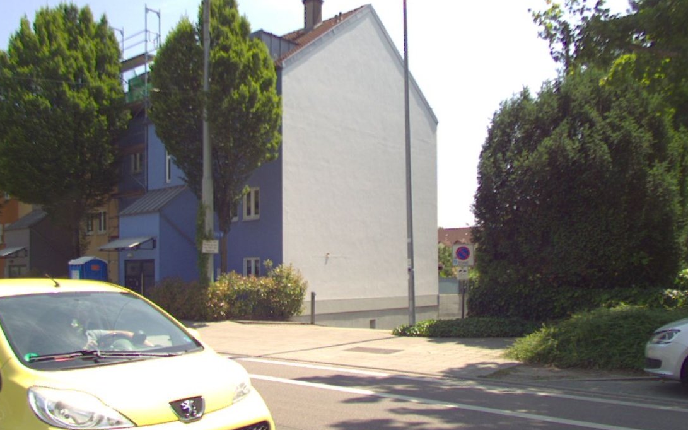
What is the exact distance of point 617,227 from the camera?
14.6m

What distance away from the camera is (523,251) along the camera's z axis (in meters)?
15.9

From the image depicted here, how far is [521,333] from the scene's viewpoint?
14769mm

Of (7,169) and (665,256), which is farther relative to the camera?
(7,169)

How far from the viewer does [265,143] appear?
2436 cm

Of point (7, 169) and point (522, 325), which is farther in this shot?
point (7, 169)

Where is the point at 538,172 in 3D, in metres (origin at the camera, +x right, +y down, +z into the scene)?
(4.46, -0.94, 15.03)

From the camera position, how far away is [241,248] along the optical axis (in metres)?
25.0

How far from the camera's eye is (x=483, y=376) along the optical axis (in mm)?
9946

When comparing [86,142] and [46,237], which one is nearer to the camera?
[86,142]

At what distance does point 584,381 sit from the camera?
31.0 ft

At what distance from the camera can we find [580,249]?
15060 mm

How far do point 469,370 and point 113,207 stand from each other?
24633 mm

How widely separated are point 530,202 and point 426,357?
17.1ft

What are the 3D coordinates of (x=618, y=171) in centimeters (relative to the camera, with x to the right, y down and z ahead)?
(620, -92, 1490)

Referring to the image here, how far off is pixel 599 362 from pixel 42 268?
94.7ft

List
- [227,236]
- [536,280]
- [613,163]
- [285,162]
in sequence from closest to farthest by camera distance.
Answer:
[613,163] → [536,280] → [227,236] → [285,162]

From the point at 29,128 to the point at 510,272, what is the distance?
65.1 ft

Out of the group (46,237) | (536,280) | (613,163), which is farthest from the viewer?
(46,237)

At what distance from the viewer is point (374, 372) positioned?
10.5 meters

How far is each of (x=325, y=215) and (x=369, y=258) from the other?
3.48 metres

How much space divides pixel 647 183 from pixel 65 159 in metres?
21.4

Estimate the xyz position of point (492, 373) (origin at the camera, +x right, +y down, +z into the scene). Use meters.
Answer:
(2.37, 2.47, 10.11)
